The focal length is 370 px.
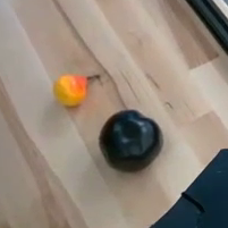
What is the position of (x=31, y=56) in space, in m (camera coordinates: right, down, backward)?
(-0.087, -0.064, -0.442)

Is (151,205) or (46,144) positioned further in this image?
(46,144)

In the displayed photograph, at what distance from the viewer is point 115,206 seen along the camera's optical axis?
355 mm

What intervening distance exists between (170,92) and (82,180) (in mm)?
127

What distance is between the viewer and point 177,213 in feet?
0.221

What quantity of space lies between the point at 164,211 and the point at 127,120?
9.1 cm

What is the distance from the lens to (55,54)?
0.439 m

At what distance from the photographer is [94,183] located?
36.8 centimetres

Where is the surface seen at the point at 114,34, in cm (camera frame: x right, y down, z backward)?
(0.2, -9.2, -44.0)

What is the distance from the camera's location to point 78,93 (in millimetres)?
389

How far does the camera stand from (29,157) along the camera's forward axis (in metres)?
0.390

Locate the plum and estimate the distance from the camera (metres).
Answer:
(128, 140), 0.336 metres

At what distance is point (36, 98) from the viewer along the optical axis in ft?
1.369

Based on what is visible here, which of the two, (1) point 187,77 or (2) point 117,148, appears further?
(1) point 187,77

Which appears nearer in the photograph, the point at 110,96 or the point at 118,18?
the point at 110,96

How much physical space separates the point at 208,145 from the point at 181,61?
104 millimetres

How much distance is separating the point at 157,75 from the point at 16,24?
17.6 cm

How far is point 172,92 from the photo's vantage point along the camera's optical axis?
0.397 m
